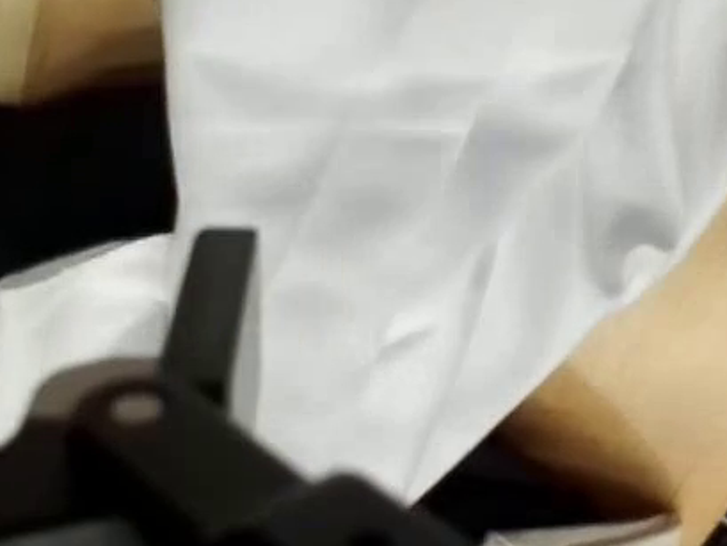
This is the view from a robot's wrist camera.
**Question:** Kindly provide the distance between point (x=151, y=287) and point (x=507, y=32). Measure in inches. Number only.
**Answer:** 4

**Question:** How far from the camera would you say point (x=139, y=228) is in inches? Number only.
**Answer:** 14

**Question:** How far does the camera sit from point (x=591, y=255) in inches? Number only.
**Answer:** 13

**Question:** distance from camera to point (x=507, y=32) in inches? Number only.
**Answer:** 13

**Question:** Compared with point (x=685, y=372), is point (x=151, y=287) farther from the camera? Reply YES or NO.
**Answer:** NO

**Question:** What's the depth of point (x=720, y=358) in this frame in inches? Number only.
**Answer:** 16

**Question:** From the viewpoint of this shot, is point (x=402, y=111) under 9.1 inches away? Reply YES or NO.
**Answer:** NO

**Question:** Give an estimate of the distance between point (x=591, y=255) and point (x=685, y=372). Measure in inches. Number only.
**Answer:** 3

